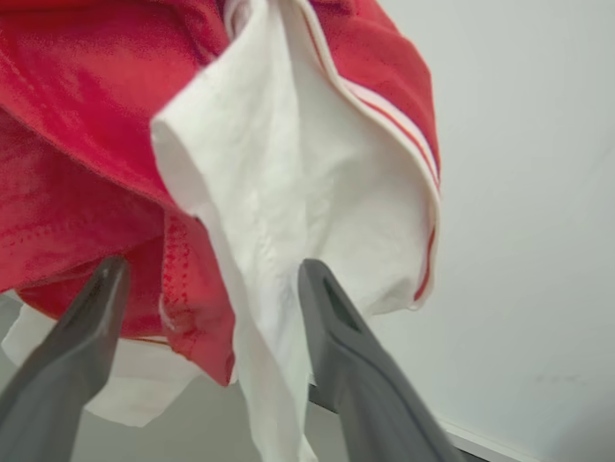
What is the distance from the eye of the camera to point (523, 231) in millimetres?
530

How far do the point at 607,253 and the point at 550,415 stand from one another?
232 mm

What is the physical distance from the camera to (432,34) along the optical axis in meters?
0.490

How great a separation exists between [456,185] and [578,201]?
11.5cm

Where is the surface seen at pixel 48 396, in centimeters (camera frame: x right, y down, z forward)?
(-4.5, 2.9, 6.8)

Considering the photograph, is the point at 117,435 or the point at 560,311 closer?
the point at 560,311

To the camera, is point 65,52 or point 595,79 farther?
point 595,79

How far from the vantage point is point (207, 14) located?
109mm

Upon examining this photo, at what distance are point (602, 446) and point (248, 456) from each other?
0.455 metres

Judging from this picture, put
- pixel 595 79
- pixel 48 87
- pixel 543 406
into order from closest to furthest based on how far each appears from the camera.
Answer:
pixel 48 87
pixel 595 79
pixel 543 406

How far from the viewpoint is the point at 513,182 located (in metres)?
0.514

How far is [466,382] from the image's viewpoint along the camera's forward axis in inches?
24.97

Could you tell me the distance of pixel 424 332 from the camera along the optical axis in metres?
0.633

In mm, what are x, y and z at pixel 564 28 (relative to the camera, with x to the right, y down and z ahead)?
(231, -185, 447)

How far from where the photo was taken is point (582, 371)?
1.848 ft

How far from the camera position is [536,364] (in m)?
0.583

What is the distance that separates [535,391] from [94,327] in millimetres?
636

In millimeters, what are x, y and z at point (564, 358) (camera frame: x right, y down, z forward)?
(296, 150, 566)

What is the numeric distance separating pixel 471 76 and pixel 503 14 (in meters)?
0.060

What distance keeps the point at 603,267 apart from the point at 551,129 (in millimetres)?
157

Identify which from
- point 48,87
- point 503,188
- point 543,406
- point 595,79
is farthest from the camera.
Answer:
point 543,406

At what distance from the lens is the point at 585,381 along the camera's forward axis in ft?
1.859

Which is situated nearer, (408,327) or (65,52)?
(65,52)
